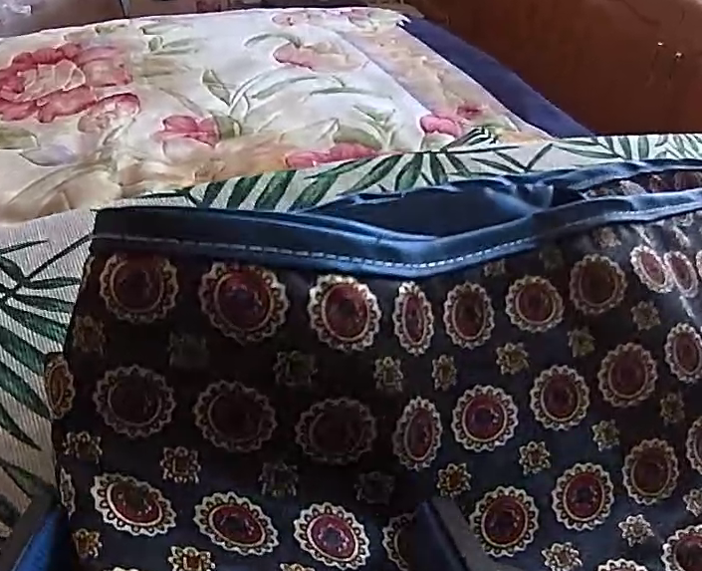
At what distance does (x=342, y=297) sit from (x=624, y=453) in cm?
9.3

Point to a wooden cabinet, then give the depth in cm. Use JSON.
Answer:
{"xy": [655, 47], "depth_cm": 131.0}

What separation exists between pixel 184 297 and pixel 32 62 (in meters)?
1.059

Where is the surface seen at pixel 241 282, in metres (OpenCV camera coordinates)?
(-0.021, -0.001, 0.118)

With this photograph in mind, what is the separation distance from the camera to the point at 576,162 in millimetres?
278

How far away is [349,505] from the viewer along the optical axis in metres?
0.123

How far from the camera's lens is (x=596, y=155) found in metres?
0.290

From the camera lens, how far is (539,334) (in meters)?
0.156

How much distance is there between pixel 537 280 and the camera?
16.1cm

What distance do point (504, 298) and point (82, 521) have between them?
0.111 m

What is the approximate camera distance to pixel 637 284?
0.166m

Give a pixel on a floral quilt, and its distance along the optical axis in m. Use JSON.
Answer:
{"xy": [157, 107], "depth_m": 0.871}

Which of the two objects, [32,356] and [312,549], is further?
[32,356]

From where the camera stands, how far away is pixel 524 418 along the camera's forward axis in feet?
0.485

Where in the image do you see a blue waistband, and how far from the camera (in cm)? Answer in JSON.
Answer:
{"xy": [414, 249], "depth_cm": 14.2}

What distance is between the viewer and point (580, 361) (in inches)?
6.23

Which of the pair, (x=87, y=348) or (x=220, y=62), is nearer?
(x=87, y=348)

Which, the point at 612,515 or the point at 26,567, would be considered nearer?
the point at 26,567

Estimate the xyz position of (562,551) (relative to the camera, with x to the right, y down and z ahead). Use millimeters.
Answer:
(54, 62, 135)

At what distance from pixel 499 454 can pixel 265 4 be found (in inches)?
76.13
